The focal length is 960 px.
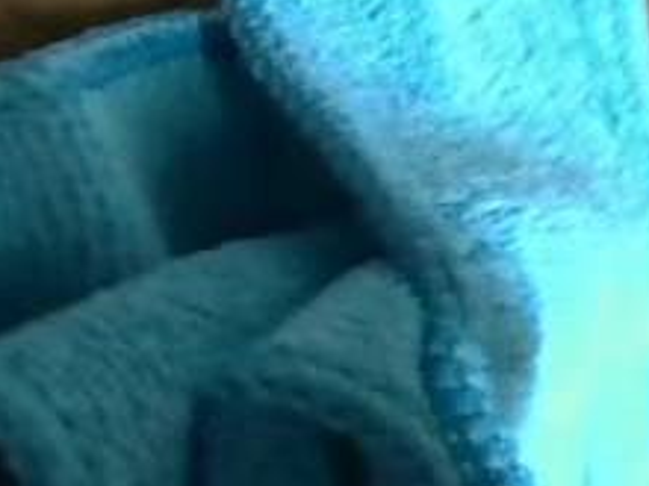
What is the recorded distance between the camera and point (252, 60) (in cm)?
11.3

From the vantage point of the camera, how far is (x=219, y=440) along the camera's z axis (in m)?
0.081

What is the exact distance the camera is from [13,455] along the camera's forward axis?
2.86 inches

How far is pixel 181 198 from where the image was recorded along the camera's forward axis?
0.351ft

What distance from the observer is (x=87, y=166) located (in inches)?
3.77

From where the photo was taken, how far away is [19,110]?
9.2cm

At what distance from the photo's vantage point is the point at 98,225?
3.79 inches

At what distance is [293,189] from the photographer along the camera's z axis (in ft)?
0.385

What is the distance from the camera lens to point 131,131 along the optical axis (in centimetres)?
10.2
